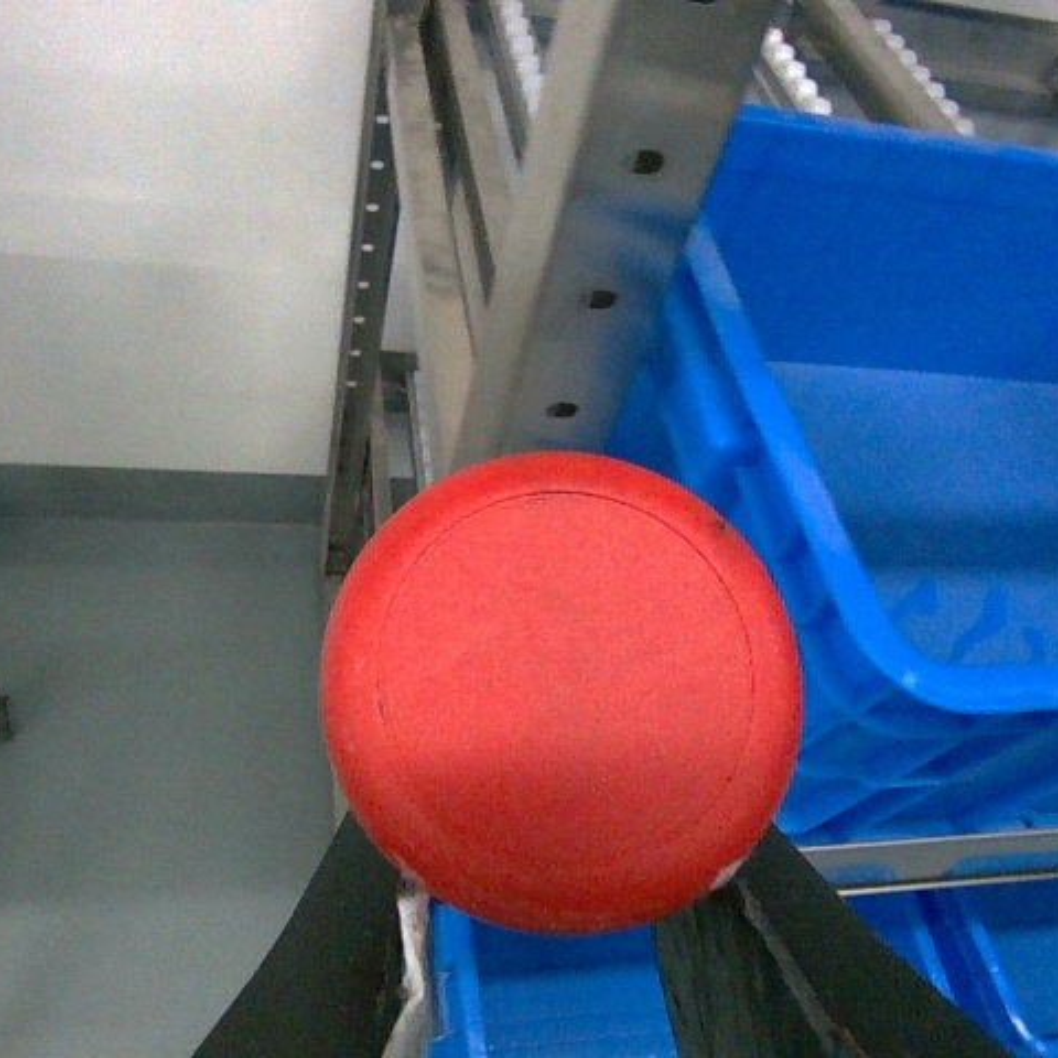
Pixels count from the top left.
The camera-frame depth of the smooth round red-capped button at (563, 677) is 6.6 cm.
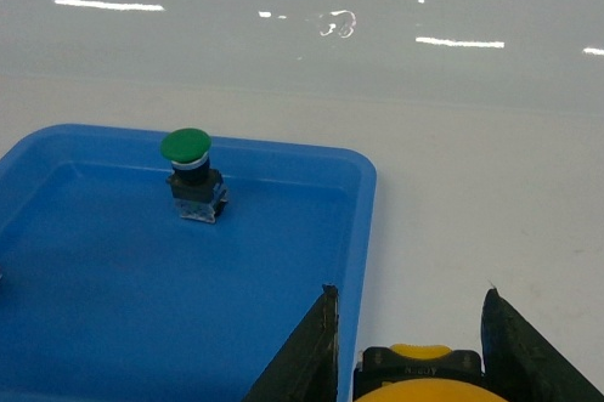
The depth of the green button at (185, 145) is 37.6 cm.
